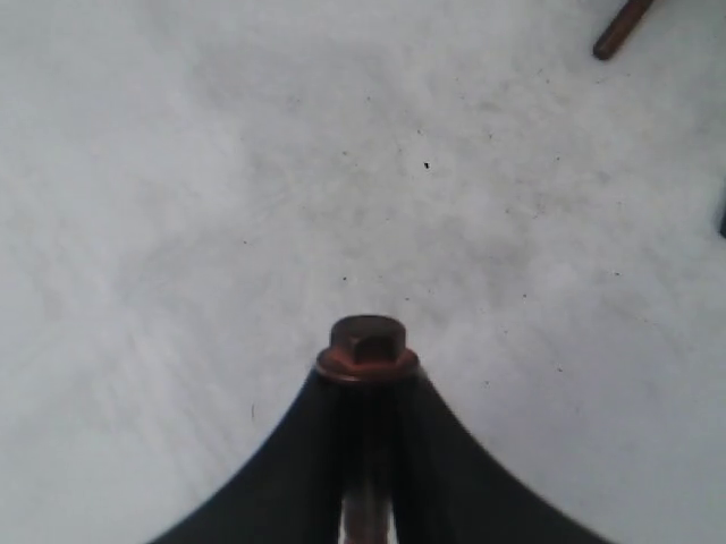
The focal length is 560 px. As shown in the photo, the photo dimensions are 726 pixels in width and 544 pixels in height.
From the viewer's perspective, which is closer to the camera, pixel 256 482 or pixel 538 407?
pixel 256 482

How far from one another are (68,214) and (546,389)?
225 mm

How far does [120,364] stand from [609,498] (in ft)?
0.695

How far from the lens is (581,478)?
235 mm

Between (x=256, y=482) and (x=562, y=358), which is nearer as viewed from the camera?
(x=256, y=482)

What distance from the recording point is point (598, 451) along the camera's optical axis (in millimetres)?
237

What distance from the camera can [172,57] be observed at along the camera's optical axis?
27.2 cm

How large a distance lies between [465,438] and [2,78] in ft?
0.930

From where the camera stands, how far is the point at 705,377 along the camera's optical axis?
24.4cm

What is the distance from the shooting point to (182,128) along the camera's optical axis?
265 millimetres

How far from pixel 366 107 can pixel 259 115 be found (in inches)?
2.02

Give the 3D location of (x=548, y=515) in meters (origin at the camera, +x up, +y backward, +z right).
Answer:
(-0.031, -0.066, 0.021)

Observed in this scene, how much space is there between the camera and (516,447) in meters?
0.237

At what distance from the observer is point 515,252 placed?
0.254 m

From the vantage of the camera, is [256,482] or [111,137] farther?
[111,137]

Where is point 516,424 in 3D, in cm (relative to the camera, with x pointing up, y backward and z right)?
(-7.5, -23.9, 6.5)

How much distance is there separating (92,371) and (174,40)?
0.159m

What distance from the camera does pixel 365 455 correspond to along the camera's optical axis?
0.335ft

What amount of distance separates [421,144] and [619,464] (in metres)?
0.163

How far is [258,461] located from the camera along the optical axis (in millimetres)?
79

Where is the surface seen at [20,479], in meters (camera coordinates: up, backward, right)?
(-0.094, -0.229, -0.139)
